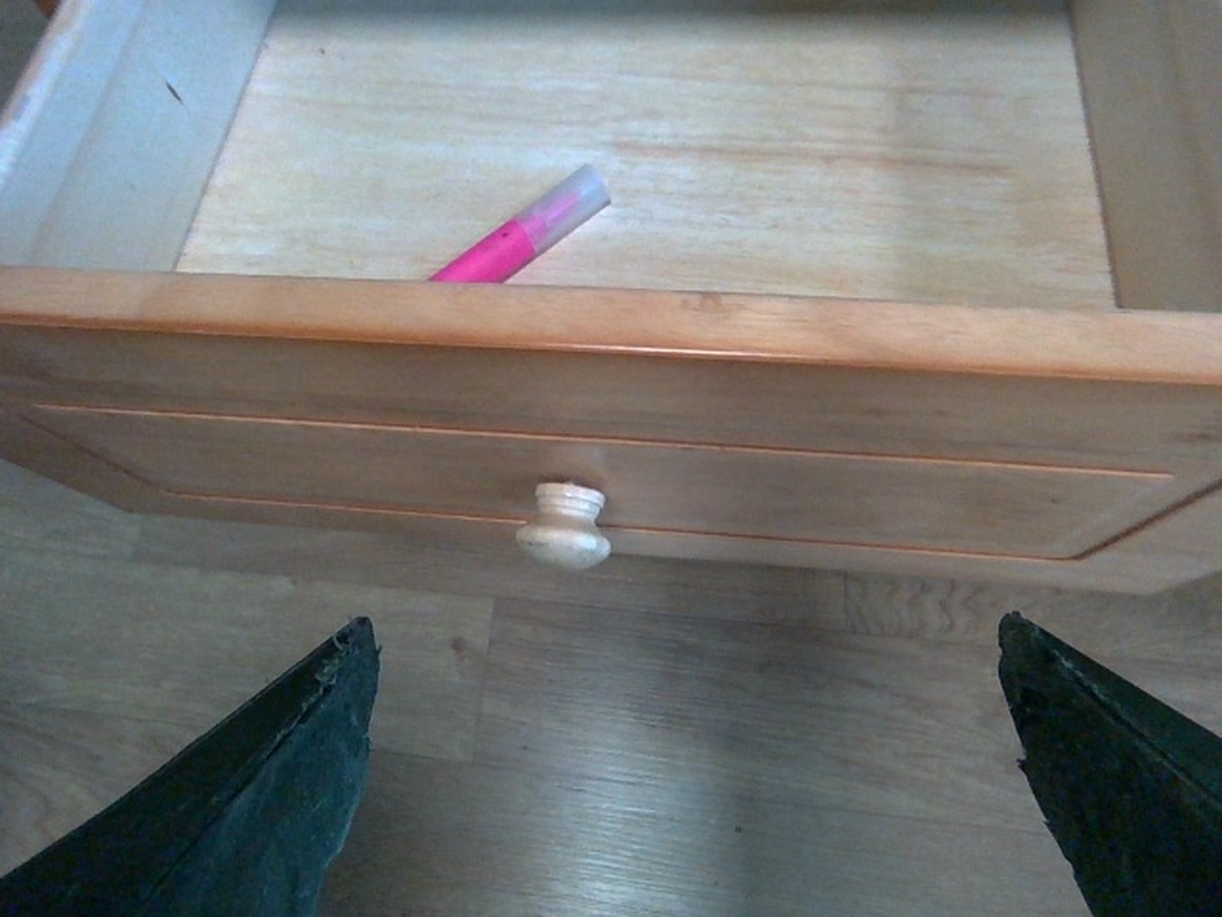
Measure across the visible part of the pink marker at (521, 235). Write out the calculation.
Actual span ≈ 1.6 cm
Opposite edges: (510, 220), (537, 257)
Span in the image = √((537 − 510)² + (257 − 220)²) = 46 px
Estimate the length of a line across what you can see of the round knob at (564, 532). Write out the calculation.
Actual span ≈ 2.1 cm
Opposite edges: (556, 566), (578, 485)
Span in the image = √((578 − 556)² + (566 − 485)²) = 84 px
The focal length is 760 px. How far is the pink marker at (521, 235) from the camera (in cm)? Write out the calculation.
Depth = focal length × actual span ÷ span in the image = 760 × 1.6 ÷ 46 = 26.4 cm
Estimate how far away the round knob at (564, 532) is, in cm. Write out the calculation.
Depth = focal length × actual span ÷ span in the image = 760 × 2.1 ÷ 84 = 19.0 cm
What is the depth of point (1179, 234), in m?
0.21
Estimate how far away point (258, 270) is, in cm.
28.3
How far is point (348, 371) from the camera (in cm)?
15.3
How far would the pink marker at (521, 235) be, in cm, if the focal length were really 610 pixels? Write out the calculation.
Depth = focal length × actual span ÷ span in the image = 610 × 1.6 ÷ 46 = 21.2 cm
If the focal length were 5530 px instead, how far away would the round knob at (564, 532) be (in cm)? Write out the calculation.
Depth = focal length × actual span ÷ span in the image = 5530 × 2.1 ÷ 84 = 138.2 cm
